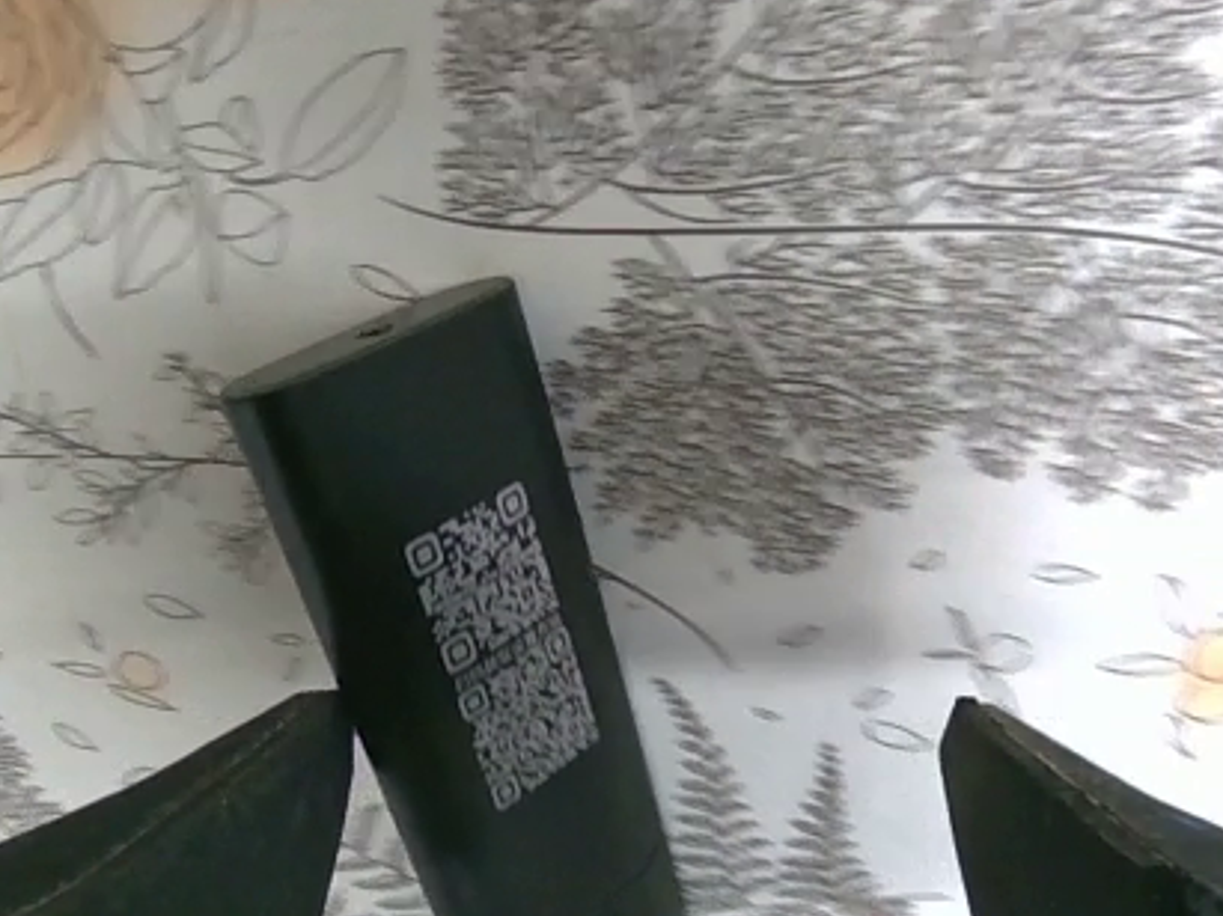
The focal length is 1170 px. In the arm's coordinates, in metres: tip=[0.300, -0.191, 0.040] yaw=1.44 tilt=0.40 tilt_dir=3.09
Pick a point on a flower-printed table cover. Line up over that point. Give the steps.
Flower-printed table cover: at (1075, 278)
Going straight down, the gripper lands at: (655, 629)
Gap right in the picture ≈ 0.052 m
Gap up in the picture ≈ 0.052 m
Picture right, in the arm's axes = (cos(yaw), sin(yaw)) = (cos(1.44), sin(1.44)) = (0.130, 0.991)
Picture up, in the arm's axes = (-sin(yaw), cos(yaw)) = (-0.991, 0.130)
Move = gap right * picture right + gap up * picture up = 0.052 * (0.130, 0.991) + 0.052 * (-0.991, 0.130) = (-0.045, 0.058) m
Target = tip + move = (0.300, -0.191) + (-0.045, 0.058) = (0.255, -0.133) m
Distance to move = sqrt((-0.045)^2 + 0.058^2) = 0.073 m
Already lined up (within 0.02 m)? 0.073 >= 0.02, so no
